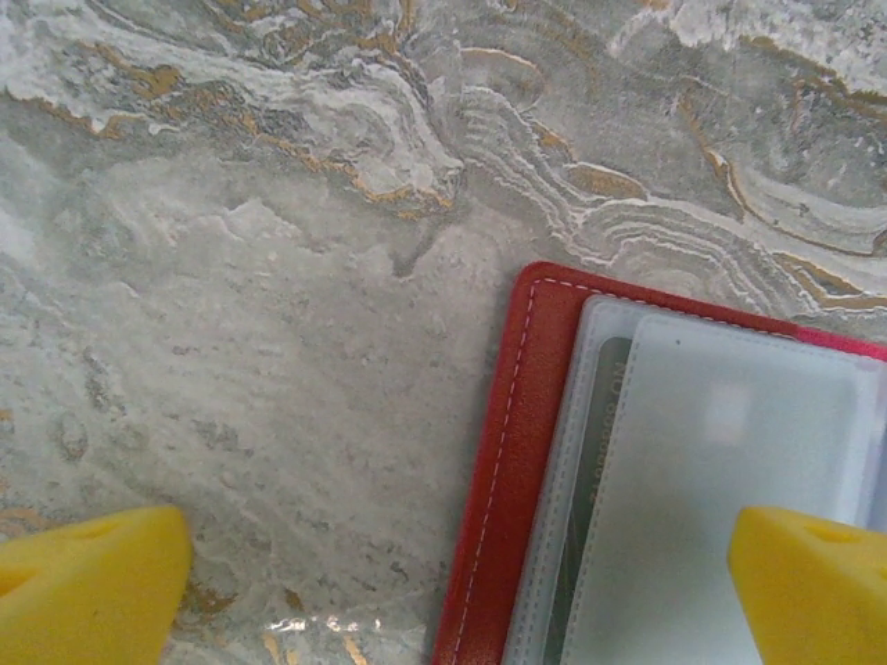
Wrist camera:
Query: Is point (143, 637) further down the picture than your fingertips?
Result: Yes.
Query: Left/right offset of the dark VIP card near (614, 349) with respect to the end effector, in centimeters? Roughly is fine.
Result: 3 cm right.
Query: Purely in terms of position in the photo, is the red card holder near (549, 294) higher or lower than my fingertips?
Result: Higher.
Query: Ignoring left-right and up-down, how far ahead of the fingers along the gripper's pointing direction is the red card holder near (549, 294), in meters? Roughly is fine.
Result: Around 0.03 m.
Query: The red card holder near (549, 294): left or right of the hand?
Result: Right.
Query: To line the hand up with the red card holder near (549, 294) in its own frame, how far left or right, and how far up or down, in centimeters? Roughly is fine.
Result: 2 cm right; 3 cm up.
